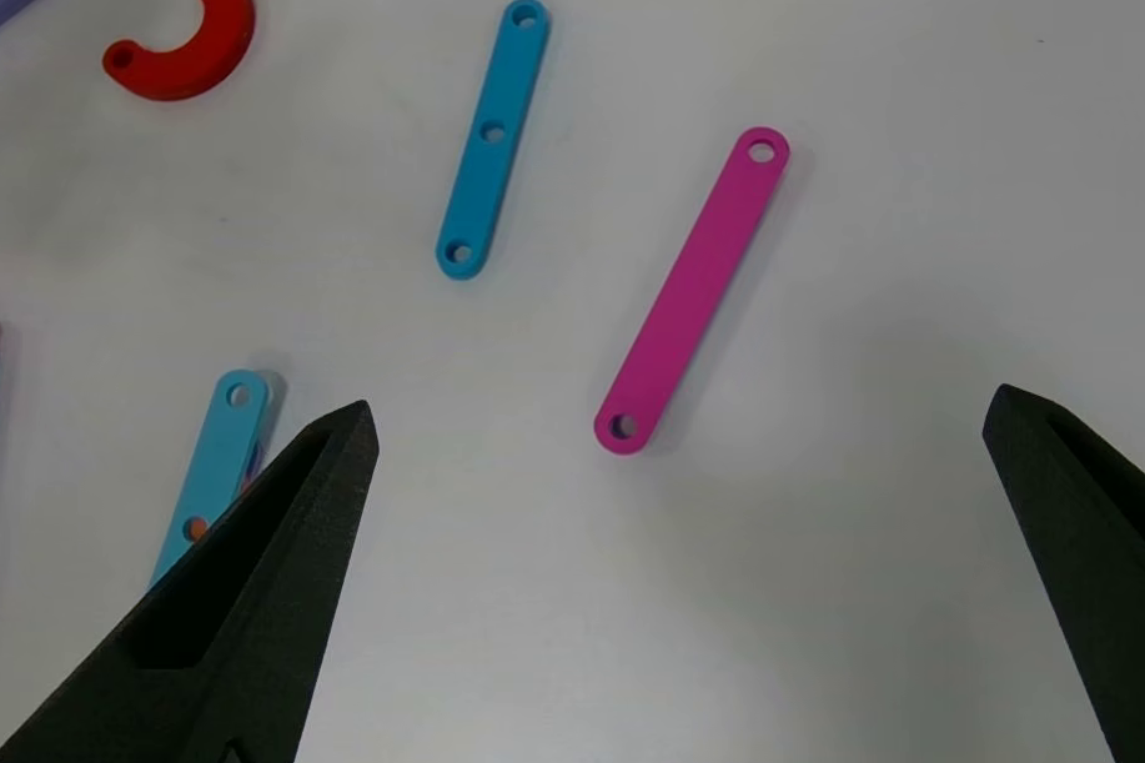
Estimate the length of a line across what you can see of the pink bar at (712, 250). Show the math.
Real size ≈ 13.0 cm
Edge pixels: (611, 451), (774, 130)
Size in pixels = √((774 - 611)² + (451 - 130)²) = 360 px
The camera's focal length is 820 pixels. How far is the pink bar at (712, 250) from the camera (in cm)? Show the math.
Distance from the camera = focal length × real size / size in pixels = 820 × 13.0 / 360 = 29.6 cm
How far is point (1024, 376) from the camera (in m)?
0.28
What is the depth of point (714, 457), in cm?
28.3
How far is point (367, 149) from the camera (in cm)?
32.2
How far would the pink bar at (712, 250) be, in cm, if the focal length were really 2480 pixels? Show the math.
Distance from the camera = focal length × real size / size in pixels = 2480 × 13.0 / 360 = 89.6 cm
